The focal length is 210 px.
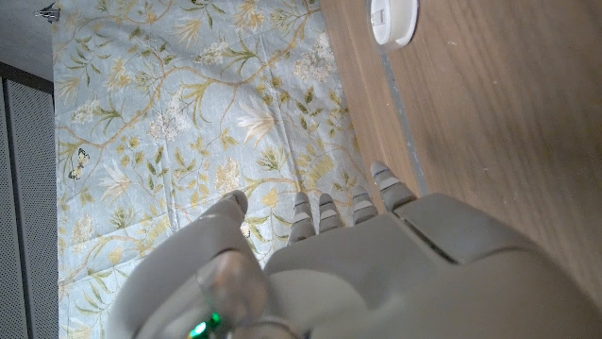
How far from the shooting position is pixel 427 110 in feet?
0.65

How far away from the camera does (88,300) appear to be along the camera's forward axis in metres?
0.51

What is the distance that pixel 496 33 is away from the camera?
11.9cm

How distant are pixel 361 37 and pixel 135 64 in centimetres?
66.6

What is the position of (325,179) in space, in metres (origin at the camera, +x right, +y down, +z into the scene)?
(0.054, 0.022, 0.475)

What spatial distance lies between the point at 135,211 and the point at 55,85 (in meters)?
0.51

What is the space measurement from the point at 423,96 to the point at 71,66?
1.00 metres

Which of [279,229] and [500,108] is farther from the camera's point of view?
[279,229]

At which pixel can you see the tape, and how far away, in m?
(393,18), 0.182 m

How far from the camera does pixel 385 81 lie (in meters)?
0.27

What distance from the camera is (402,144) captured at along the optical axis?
0.27 metres

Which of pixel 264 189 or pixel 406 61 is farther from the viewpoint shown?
pixel 264 189

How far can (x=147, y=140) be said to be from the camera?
0.57m

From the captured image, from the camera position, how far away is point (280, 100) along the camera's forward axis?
20.72 inches

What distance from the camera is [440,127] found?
18.6 centimetres

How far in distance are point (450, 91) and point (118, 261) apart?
0.72 meters

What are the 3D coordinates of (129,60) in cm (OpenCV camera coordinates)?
(-51.7, -30.0, 62.7)

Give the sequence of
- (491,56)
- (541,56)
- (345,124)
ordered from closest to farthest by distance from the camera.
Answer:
(541,56)
(491,56)
(345,124)
